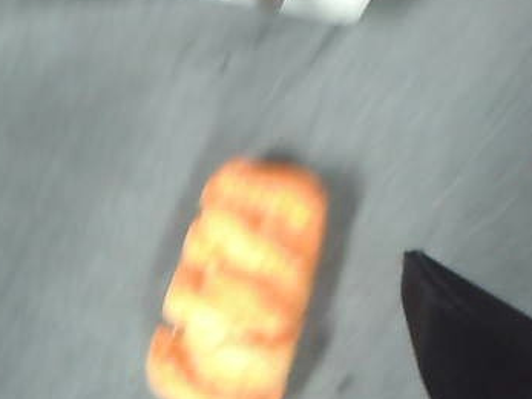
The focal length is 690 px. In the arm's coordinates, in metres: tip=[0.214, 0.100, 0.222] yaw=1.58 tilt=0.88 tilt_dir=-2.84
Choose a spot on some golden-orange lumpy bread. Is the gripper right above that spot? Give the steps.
Golden-orange lumpy bread: at (221, 356)
Where the gripper would land: (343, 381)
Error right in the image: about -0.042 m
Error up in the image: about 0.006 m
Image right, in the arm's axes = (cos(yaw), sin(yaw)) = (cos(1.58), sin(1.58)) = (-0.009, 1.000)
Image up, in the arm's axes = (-sin(yaw), cos(yaw)) = (-1.000, -0.009)
Move = error right * image right + error up * image up = -0.042 * (-0.009, 1.000) + 0.006 * (-1.000, -0.009) = (-0.006, -0.042) m
Goal = tip + move = (0.214, 0.100) + (-0.006, -0.042) = (0.208, 0.058) m
Length of the move = sqrt((-0.006)^2 + (-0.042)^2) = 0.042 m
Lined up (within 0.02 m)? 0.042 >= 0.02, so no
